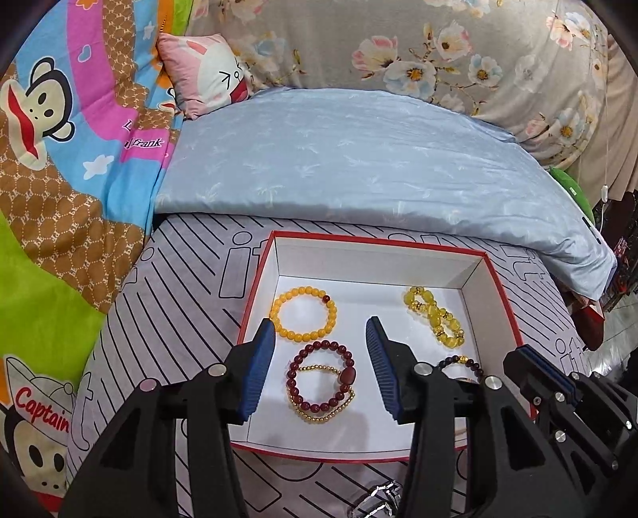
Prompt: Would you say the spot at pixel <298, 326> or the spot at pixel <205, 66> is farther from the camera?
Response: spot at pixel <205, 66>

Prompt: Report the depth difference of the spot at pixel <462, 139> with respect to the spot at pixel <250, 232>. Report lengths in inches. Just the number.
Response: 12.9

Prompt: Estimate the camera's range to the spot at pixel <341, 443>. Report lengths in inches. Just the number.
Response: 6.1

